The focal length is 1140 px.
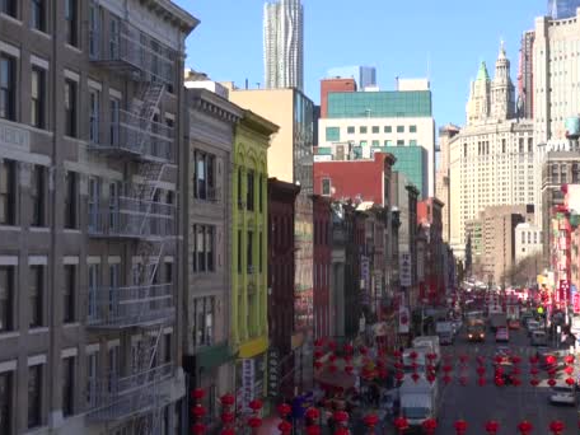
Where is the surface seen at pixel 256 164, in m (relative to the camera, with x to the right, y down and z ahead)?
(-1.57, -2.46, 53.20)

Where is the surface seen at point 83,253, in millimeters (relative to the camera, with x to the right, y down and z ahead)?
(-5537, 971, 30511)

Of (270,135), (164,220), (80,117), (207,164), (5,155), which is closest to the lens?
(5,155)

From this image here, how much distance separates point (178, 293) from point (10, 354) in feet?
45.2

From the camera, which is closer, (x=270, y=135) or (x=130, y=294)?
(x=130, y=294)

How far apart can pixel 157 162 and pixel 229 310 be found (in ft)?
46.9

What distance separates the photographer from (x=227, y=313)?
4765cm

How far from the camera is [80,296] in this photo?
3037 cm

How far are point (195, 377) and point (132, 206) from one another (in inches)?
392

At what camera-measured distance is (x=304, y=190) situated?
71460mm

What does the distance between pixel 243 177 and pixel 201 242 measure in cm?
700

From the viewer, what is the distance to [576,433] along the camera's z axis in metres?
64.5

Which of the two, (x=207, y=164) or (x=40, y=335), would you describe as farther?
(x=207, y=164)

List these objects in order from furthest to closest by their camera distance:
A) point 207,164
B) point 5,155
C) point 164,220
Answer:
point 207,164
point 164,220
point 5,155

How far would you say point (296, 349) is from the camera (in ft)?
216

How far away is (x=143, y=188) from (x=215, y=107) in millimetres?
10222

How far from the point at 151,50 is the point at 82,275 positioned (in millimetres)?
8642

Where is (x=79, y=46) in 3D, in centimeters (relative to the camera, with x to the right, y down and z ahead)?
(-559, -454, 3023)

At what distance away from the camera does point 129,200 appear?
109 ft

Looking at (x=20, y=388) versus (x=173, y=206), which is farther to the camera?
(x=173, y=206)

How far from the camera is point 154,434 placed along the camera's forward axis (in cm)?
3616

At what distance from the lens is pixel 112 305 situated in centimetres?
3255

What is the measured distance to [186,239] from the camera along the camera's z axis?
1608 inches
